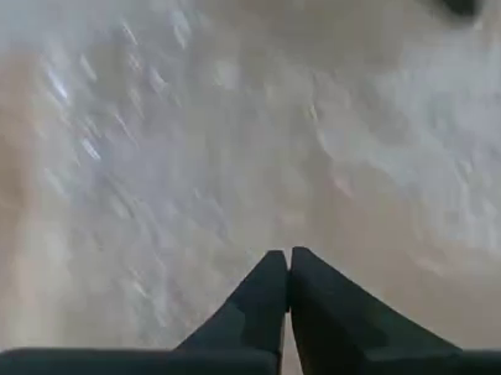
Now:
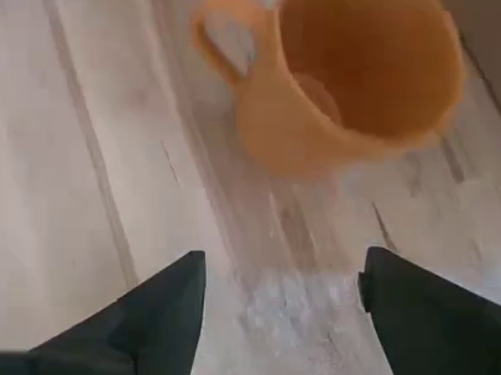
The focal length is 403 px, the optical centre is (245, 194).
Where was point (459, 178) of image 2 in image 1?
out of view
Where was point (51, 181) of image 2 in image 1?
out of view
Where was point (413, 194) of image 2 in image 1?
out of view
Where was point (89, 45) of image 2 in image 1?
out of view
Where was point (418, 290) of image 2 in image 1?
on the gripper
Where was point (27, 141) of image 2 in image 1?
out of view
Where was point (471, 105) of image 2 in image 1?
out of view
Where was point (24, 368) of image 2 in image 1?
on the gripper
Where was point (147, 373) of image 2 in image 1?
on the gripper
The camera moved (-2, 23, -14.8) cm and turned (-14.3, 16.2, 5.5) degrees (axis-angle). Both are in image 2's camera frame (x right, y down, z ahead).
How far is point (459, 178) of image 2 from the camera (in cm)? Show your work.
In image 1: out of view, so can't triangulate
Depth ≈ 28.9 cm
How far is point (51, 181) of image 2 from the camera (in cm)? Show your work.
In image 1: out of view, so can't triangulate
Depth ≈ 21.8 cm
